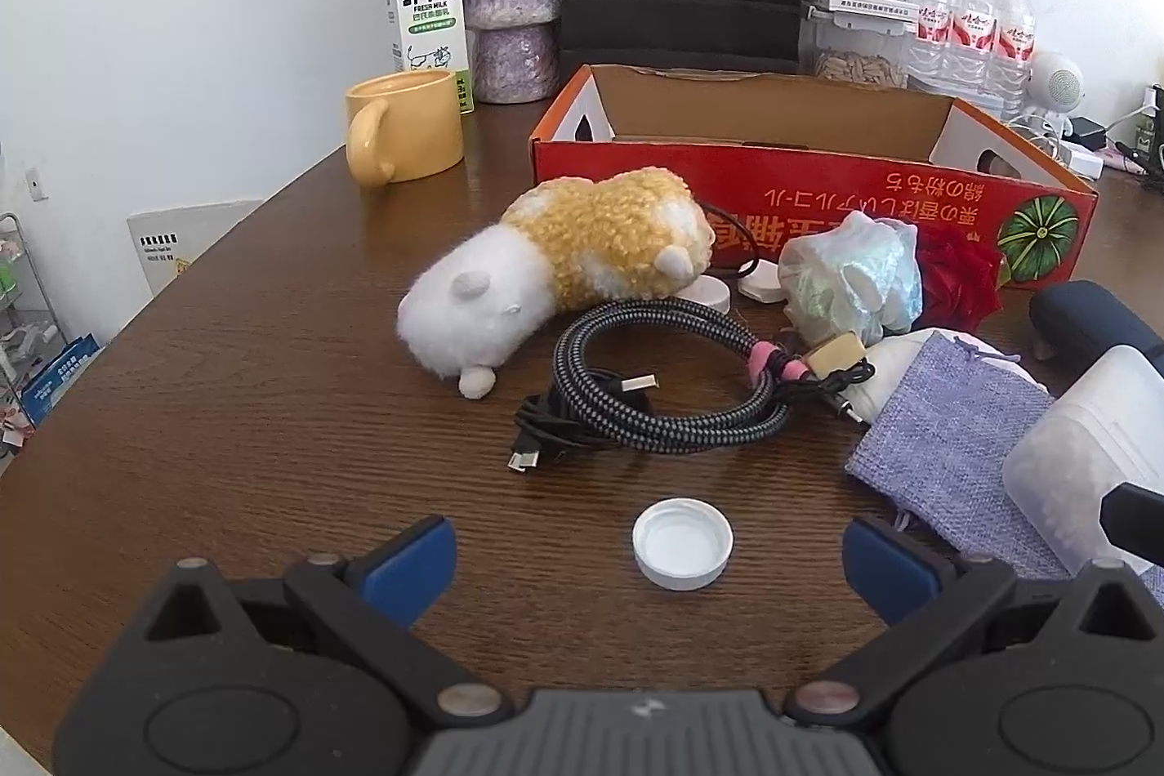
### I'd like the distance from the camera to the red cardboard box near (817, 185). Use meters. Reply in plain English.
That's 0.289 metres.

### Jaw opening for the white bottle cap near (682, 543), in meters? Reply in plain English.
Just about 0.030 metres.

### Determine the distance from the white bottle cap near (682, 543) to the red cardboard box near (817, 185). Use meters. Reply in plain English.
Best guess: 0.197 metres.

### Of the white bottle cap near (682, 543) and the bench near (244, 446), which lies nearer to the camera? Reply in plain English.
The white bottle cap is in front.

